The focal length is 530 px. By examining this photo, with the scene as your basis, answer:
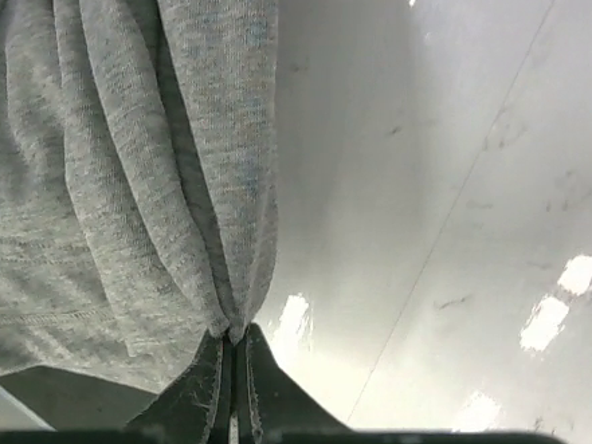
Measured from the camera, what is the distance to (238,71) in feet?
0.446

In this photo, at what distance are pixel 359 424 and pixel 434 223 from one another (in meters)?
0.098

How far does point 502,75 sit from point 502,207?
38 mm

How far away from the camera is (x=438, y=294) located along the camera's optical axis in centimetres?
18.4

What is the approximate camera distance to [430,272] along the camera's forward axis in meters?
0.183

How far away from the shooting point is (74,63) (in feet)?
0.512

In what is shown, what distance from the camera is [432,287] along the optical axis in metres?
0.184

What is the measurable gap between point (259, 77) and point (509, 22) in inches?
2.70

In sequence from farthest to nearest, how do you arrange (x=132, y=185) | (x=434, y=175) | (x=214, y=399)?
(x=434, y=175), (x=132, y=185), (x=214, y=399)

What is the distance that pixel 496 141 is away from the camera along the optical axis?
0.160 meters

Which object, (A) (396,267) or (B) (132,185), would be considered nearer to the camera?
(B) (132,185)

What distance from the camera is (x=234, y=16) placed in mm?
137

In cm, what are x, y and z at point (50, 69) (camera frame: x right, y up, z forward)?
(-8.0, 5.0, 16.6)

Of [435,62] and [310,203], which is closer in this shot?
[435,62]

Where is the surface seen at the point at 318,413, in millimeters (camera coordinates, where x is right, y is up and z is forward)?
(4, -31, 83)

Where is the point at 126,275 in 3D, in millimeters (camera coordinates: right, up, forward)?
(-50, -16, 152)

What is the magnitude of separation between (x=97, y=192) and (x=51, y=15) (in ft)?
0.218

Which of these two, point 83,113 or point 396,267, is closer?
point 83,113

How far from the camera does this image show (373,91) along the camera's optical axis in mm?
170

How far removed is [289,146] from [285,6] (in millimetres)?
46

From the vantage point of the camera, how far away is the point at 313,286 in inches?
8.13

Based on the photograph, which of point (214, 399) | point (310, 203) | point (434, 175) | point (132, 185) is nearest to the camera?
point (214, 399)

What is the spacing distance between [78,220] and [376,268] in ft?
0.339
